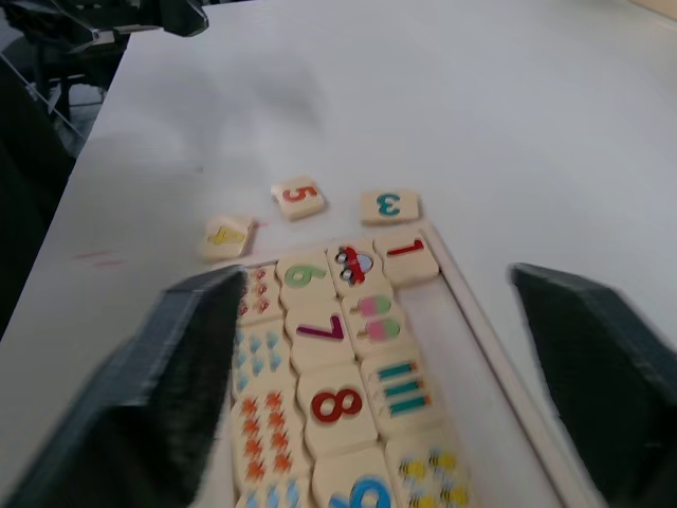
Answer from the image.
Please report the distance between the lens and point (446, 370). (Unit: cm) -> Depth: 17.7 cm.
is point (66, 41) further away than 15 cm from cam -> yep
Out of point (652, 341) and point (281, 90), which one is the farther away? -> Point (281, 90), I'd say.
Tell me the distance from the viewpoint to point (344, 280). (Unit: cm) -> Close to 21.4 cm.
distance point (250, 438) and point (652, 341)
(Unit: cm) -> About 14.3 cm, straight-line.
